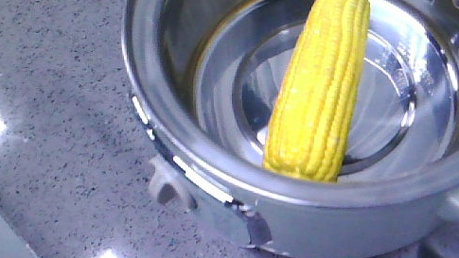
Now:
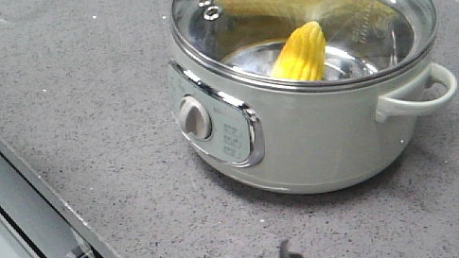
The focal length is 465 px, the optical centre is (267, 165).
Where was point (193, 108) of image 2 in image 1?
[168, 185]
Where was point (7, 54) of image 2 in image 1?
out of view
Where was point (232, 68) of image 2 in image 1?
[219, 160]
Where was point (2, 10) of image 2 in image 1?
out of view
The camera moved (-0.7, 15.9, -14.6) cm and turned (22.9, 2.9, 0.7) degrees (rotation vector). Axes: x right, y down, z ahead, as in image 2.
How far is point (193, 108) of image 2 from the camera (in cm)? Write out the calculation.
In image 1: (168, 185)
Lens distortion: small
Corrected for the turn = (168, 185) rotated by (-22.9, -2.9, -0.7) degrees = (132, 389)
Shift in y = 389 − 108 = 281 px
Pixels from centre = 389 − 165 = 224 px
Depth = (focal length × move down − pixels from centre × move ahead) ÷ shift = (465 × 15.9 − 224 × (-14.6)) ÷ 281 = (7393.5 − (-3270.4)) ÷ 281 = 10663.9 ÷ 281 = 37.9 cm
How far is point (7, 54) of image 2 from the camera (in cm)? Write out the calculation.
In image 1: out of view, so can't triangulate
Depth ≈ 61.1 cm
